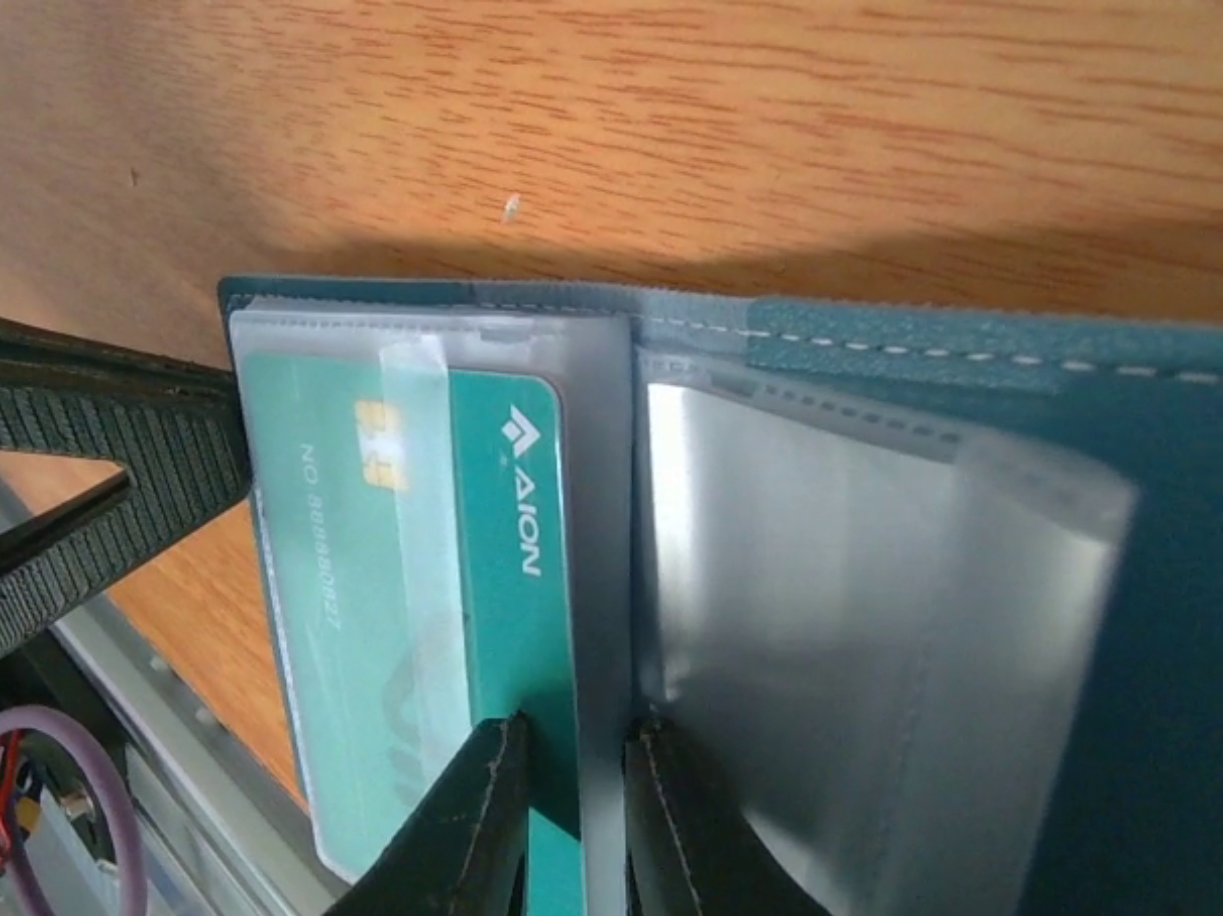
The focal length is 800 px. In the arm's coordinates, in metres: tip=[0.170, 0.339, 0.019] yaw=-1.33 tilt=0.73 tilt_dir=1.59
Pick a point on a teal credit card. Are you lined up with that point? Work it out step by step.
Teal credit card: at (408, 483)
Where the gripper would land if lowered straight down: (576, 759)
Gap right in the picture ≈ -0.027 m
Gap up in the picture ≈ 0.030 m
Picture right, in the arm's axes = (cos(yaw), sin(yaw)) = (cos(-1.33), sin(-1.33)) = (0.238, -0.971)
Picture up, in the arm's axes = (-sin(yaw), cos(yaw)) = (0.971, 0.238)
Move = gap right * picture right + gap up * picture up = -0.027 * (0.238, -0.971) + 0.030 * (0.971, 0.238) = (0.023, 0.033) m
Goal = tip + move = (0.170, 0.339) + (0.023, 0.033) = (0.193, 0.372) m
Length of the move = sqrt(0.023^2 + 0.033^2) = 0.040 m
Lined up (within 0.02 m)? 0.040 >= 0.02, so no
